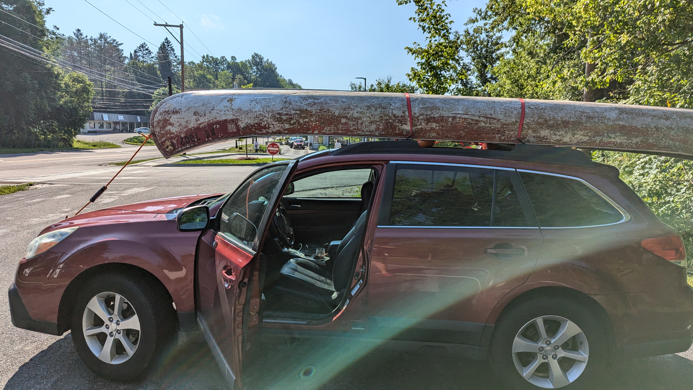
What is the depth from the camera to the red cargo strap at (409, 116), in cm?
276.6
